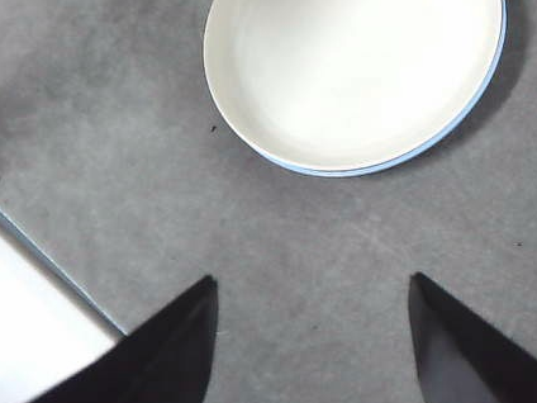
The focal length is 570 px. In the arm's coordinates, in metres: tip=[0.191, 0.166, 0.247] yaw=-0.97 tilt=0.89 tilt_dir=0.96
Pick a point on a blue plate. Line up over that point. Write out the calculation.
Blue plate: pixel (490, 70)
Where the gripper would land: (474, 377)
Gap right in the image ≈ 0.034 m
Gap up in the image ≈ 0.168 m
Image right, in the arm's axes = (cos(yaw), sin(yaw)) = (cos(-0.97), sin(-0.97)) = (0.565, -0.825)
Image up, in the arm's axes = (-sin(yaw), cos(yaw)) = (0.825, 0.565)
Move = gap right × image right + gap up × image up = 0.034 × (0.565, -0.825) + 0.168 × (0.825, 0.565) = (0.158, 0.067) m
Target = tip + move = (0.191, 0.166) + (0.158, 0.067) = (0.349, 0.233) m
Length of the move = √(0.158² + 0.067²) = 0.172 m
Lined up before the move (within 0.02 m)? 0.172 ≥ 0.02, so no
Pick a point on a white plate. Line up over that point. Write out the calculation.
White plate: pixel (353, 25)
Where the gripper would land: (474, 377)
Gap right in the image ≈ -0.054 m
Gap up in the image ≈ 0.235 m
Image right, in the arm's axes = (cos(yaw), sin(yaw)) = (cos(-0.97), sin(-0.97)) = (0.565, -0.825)
Image up, in the arm's axes = (-sin(yaw), cos(yaw)) = (0.825, 0.565)
Move = gap right × image right + gap up × image up = -0.054 × (0.565, -0.825) + 0.235 × (0.825, 0.565) = (0.163, 0.177) m
Target = tip + move = (0.191, 0.166) + (0.163, 0.177) = (0.354, 0.343) m
Length of the move = √(0.163² + 0.177²) = 0.241 m
Lined up before the move (within 0.02 m)? 0.241 ≥ 0.02, so no
